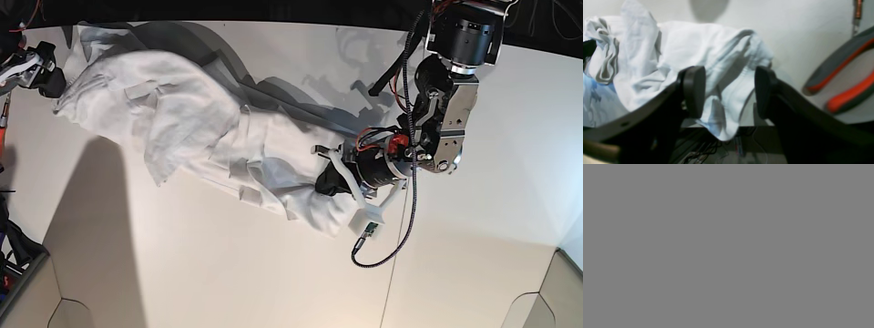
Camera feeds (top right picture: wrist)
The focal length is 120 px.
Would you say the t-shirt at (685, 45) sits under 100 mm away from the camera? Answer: No
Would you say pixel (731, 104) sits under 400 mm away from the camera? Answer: Yes
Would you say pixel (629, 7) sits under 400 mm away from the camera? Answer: Yes
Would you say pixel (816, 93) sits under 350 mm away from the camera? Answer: Yes
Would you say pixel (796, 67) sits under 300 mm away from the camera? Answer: Yes
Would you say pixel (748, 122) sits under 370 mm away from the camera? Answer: Yes
